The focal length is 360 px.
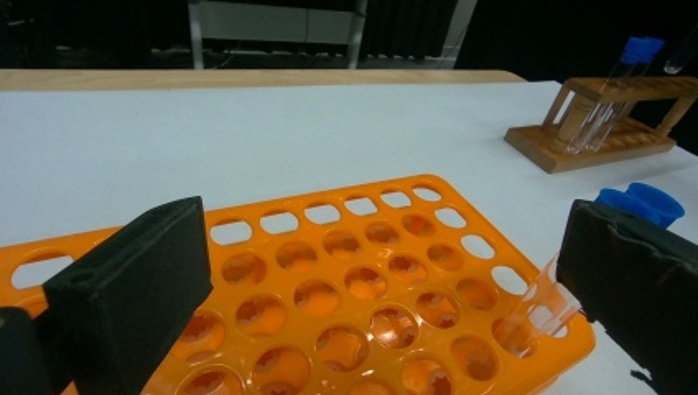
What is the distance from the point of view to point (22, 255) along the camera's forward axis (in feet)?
0.436

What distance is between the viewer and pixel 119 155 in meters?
0.263

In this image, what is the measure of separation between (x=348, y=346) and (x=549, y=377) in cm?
7.9

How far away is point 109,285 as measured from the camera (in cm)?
5.4

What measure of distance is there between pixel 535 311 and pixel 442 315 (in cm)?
3.6

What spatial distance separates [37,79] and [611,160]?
61.8 cm

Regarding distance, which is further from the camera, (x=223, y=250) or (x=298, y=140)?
(x=298, y=140)

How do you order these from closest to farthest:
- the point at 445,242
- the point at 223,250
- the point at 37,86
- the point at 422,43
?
the point at 223,250 < the point at 445,242 < the point at 37,86 < the point at 422,43

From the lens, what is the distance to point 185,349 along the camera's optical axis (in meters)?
0.120

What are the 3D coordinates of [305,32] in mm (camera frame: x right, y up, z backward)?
(-211, 798, -1711)

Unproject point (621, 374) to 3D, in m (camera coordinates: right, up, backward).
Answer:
(0.150, -0.097, -0.195)

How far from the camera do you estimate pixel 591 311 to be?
0.257 ft

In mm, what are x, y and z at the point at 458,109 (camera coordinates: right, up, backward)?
(136, 110, -443)

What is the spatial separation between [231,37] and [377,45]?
1109 mm

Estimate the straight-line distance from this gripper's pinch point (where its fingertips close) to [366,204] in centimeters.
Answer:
10.3

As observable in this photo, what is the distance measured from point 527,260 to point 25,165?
1.039 feet

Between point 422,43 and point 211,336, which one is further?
point 422,43

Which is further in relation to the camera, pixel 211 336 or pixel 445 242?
pixel 445 242

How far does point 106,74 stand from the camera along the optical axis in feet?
1.294

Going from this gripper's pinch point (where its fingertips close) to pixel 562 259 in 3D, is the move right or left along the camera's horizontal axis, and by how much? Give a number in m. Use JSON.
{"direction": "right", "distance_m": 0.043}

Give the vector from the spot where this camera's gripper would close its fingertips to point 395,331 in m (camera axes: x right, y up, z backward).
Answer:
(0.009, -0.045, -0.026)

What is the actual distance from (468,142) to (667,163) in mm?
262

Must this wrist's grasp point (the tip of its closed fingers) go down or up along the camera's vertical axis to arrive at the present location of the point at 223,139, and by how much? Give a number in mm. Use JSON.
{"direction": "up", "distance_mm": 58}

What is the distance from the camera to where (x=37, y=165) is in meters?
0.239

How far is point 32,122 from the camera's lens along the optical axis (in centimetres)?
27.3

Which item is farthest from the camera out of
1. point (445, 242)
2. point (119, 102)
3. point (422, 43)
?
point (422, 43)

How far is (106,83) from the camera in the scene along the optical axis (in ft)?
1.242
